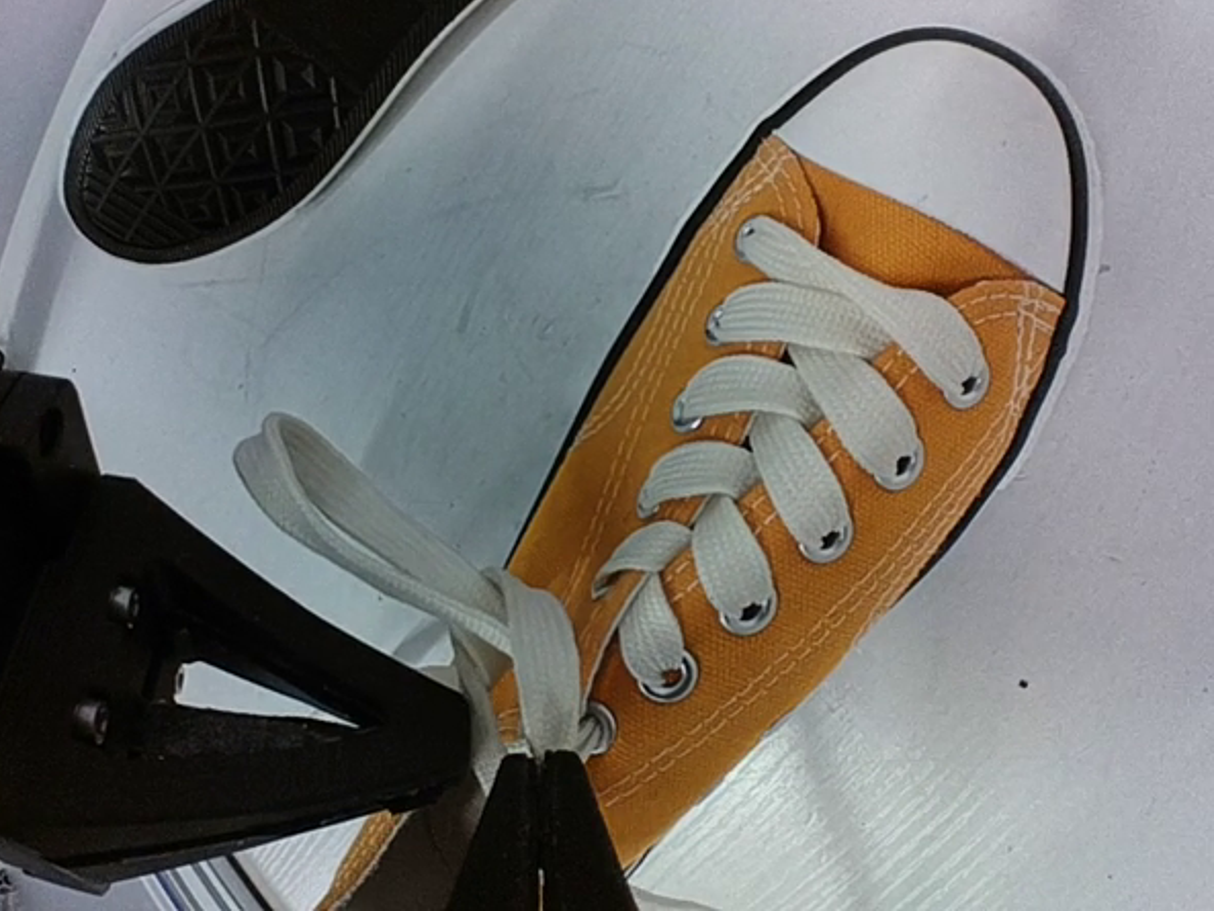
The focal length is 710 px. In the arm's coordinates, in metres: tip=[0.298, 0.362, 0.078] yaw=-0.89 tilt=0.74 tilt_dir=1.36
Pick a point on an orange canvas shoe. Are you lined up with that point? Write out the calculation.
Orange canvas shoe: pixel (838, 363)
Going straight down, the gripper lands at: (606, 741)
Gap right in the picture ≈ 0.036 m
Gap up in the picture ≈ 0.061 m
Picture right, in the arm's axes = (cos(yaw), sin(yaw)) = (cos(-0.89), sin(-0.89)) = (0.629, -0.777)
Picture up, in the arm's axes = (-sin(yaw), cos(yaw)) = (0.777, 0.629)
Move = gap right × picture right + gap up × picture up = 0.036 × (0.629, -0.777) + 0.061 × (0.777, 0.629) = (0.070, 0.010) m
Target = tip + move = (0.298, 0.362) + (0.070, 0.010) = (0.368, 0.372) m
Length of the move = √(0.070² + 0.010²) = 0.071 m
Lined up (within 0.02 m)? 0.071 ≥ 0.02, so no
